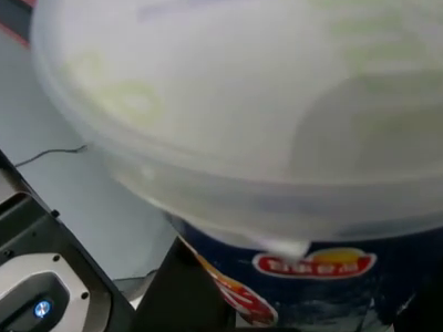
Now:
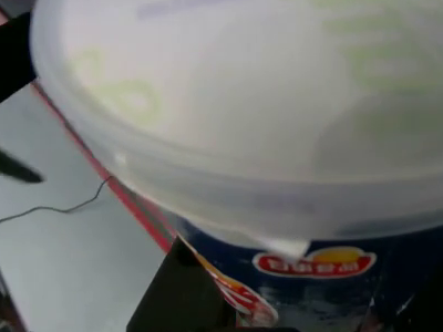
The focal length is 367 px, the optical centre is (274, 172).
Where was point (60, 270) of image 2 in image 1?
[82, 204]
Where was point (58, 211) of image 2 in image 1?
[66, 152]
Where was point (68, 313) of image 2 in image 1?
[100, 240]
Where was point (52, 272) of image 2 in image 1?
[75, 208]
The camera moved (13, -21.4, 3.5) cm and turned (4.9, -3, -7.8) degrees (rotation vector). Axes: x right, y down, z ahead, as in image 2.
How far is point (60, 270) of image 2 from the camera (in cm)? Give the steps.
Same point in image 1: (82, 204)
Lens distortion: small
Without the rotation = (82, 204) rotated by (-4.9, 3, 7.8) degrees = (100, 210)
Disparity in y = 210 − 270 = -60 px
Pixels from centre = 210 − 172 = 38 px
Depth = (focal length × move down − pixels from centre × move ahead) ÷ disparity = (367 × (-21.4) − 38 × 3.5) ÷ (-60) = (-7853.8 − 133) ÷ (-60) = -7986.8 ÷ (-60) = 133.1 cm
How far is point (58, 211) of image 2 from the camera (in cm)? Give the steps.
Same point in image 1: (66, 152)
Lens distortion: small
Without the rotation = (66, 152) rotated by (-4.9, 3, 7.8) degrees = (94, 158)
Disparity in y = 158 − 211 = -53 px
Pixels from centre = 158 − 172 = -14 px
Depth = (focal length × move down − pixels from centre × move ahead) ÷ disparity = (367 × (-21.4) − (-14) × 3.5) ÷ (-53) = (-7853.8 − (-49)) ÷ (-53) = -7804.8 ÷ (-53) = 147.3 cm
